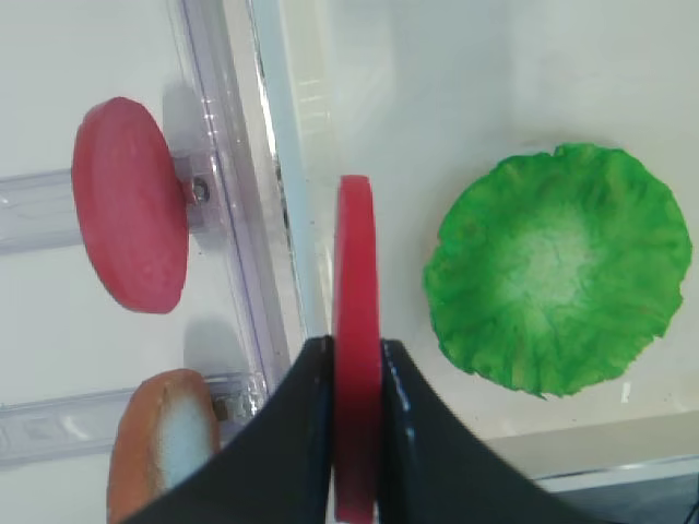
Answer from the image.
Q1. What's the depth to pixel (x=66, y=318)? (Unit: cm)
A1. 26.2 centimeters

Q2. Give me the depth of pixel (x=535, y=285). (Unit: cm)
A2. 24.1 centimeters

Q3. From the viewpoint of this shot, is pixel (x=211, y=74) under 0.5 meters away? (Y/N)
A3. Y

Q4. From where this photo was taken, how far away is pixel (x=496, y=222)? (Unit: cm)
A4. 23.2 centimeters

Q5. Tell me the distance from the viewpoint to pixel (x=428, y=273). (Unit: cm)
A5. 23.9 centimeters

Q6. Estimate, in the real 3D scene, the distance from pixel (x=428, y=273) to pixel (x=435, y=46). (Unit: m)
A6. 0.098 meters

